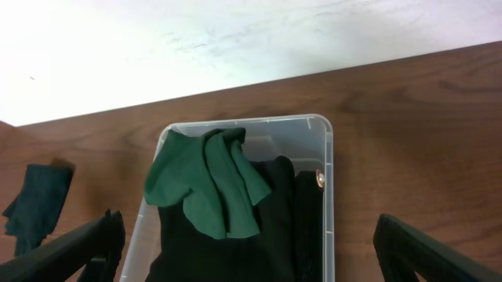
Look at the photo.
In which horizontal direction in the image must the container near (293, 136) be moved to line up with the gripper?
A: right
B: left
B
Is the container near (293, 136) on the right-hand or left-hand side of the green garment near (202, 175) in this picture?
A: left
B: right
B
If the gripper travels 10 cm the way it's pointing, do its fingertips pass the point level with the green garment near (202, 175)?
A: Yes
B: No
B
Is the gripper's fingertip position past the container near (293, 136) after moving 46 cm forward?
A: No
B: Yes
B
